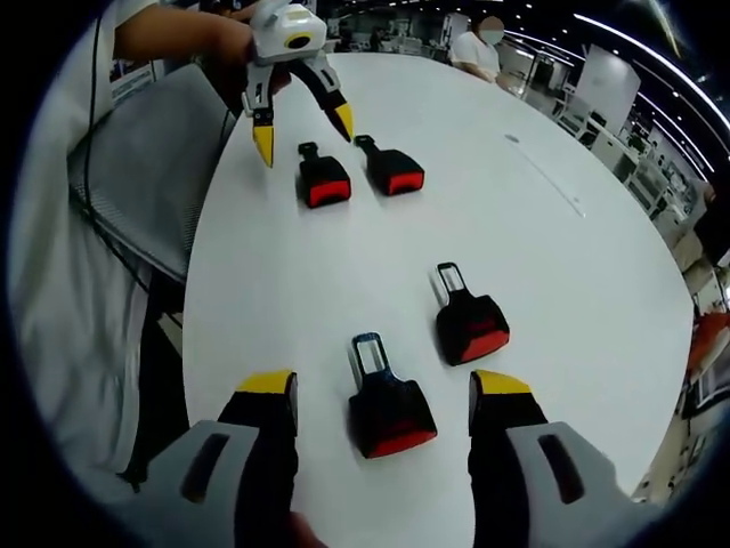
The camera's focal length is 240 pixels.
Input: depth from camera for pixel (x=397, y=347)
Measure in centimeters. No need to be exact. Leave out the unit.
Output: 18
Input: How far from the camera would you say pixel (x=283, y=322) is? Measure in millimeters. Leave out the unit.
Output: 184
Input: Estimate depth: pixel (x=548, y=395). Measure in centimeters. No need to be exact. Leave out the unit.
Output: 16
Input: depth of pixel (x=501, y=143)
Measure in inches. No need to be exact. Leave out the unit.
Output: 17
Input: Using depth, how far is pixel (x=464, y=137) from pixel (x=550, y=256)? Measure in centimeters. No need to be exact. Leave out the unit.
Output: 30
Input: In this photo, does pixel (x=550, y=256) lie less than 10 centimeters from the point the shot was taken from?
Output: No.
